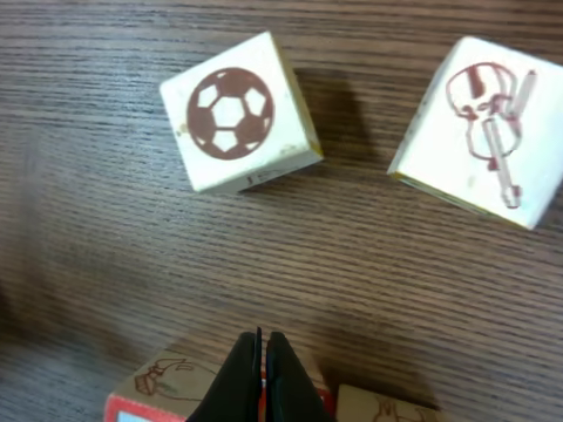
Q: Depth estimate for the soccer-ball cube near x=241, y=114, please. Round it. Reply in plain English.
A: Looking through the camera, the soccer-ball cube near x=241, y=114 is about 0.09 m away.
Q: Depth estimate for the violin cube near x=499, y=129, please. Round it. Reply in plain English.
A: Looking through the camera, the violin cube near x=499, y=129 is about 0.08 m away.
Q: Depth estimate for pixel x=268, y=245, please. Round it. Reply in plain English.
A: Looking through the camera, pixel x=268, y=245 is about 0.12 m away.
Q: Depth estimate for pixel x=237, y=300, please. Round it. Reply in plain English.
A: Looking through the camera, pixel x=237, y=300 is about 0.12 m away.
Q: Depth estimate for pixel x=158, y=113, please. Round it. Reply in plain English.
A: Looking through the camera, pixel x=158, y=113 is about 0.12 m away.
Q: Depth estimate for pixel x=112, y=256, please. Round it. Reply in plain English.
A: Looking through the camera, pixel x=112, y=256 is about 0.13 m away.
